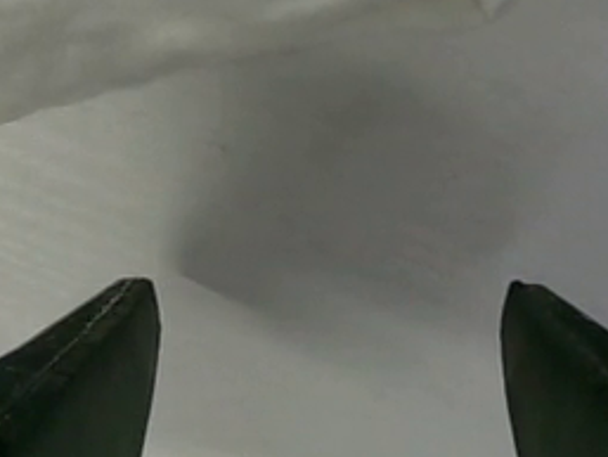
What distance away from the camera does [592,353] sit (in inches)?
4.18

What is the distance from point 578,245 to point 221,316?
6.3 cm

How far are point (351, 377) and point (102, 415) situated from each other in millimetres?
65

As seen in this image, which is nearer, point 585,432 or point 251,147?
point 585,432

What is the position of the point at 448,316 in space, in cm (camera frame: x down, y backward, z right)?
(1.5, -16.5, 2.5)

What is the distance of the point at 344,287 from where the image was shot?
0.532 feet

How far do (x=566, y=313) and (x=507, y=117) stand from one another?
0.03 metres

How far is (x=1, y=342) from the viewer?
0.17m

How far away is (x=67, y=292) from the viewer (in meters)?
0.17

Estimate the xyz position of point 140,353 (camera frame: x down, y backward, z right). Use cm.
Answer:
(1.8, -14.0, -2.4)

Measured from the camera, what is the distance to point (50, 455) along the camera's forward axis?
0.321ft

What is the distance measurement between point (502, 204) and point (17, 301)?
86 mm

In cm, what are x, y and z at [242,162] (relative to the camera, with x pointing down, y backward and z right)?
(-1.1, -14.9, -1.0)

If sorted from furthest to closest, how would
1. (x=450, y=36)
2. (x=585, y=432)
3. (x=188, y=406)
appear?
(x=188, y=406) → (x=450, y=36) → (x=585, y=432)

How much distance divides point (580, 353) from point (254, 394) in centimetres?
8.3

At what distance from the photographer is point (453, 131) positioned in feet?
0.47

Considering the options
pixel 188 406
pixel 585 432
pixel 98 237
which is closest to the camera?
pixel 585 432

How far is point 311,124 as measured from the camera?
0.14m

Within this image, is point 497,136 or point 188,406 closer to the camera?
point 497,136

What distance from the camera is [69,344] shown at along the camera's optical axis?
0.11 m

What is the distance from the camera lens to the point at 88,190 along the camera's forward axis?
0.502 ft

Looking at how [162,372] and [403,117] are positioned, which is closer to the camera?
[403,117]
